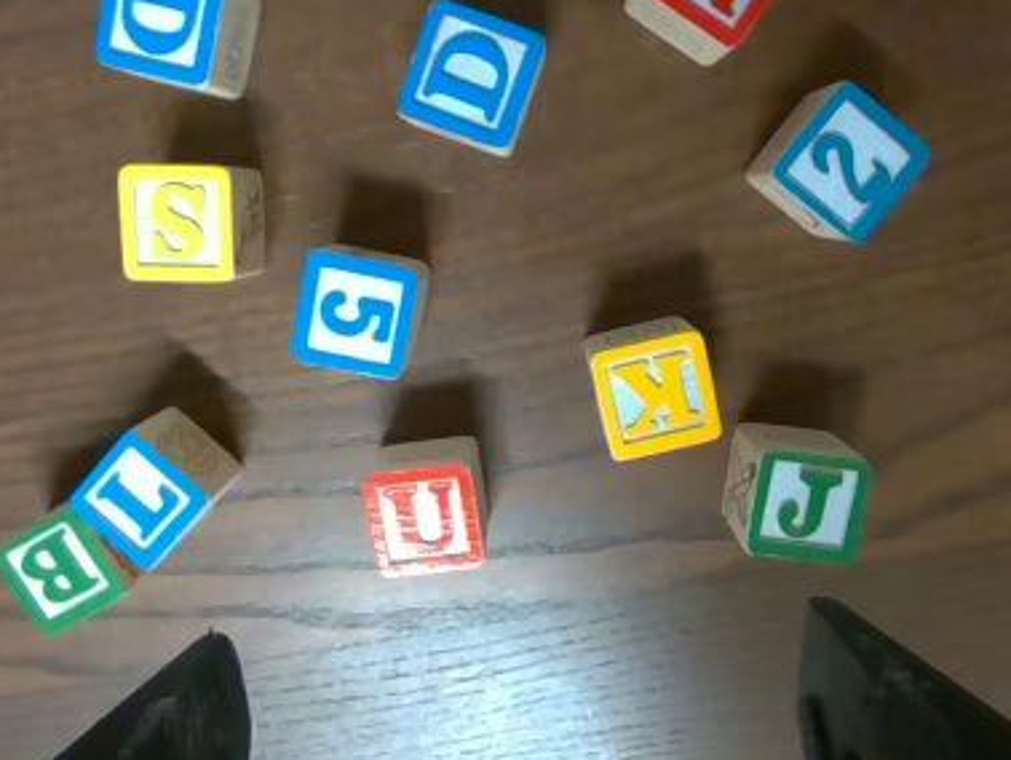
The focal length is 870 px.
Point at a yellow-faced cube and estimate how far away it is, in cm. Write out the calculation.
Pixel: (191, 204)
Edge pixels: (191, 167), (191, 282)
Size in the image = 282 − 167 = 115 px
True size ≈ 3.0 cm
Distance from the camera = focal length × true size / size in the image = 870 × 3.0 / 115 = 22.7 cm
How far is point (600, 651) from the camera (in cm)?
27.8
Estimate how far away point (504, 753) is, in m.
0.286
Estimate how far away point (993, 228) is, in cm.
24.9
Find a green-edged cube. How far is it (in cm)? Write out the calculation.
Pixel: (65, 579)
Edge pixels: (30, 528), (89, 614)
Size in the image = √((89 − 30)² + (614 − 528)²) = 104 px
True size ≈ 3.0 cm
Distance from the camera = focal length × true size / size in the image = 870 × 3.0 / 104 = 25.1 cm
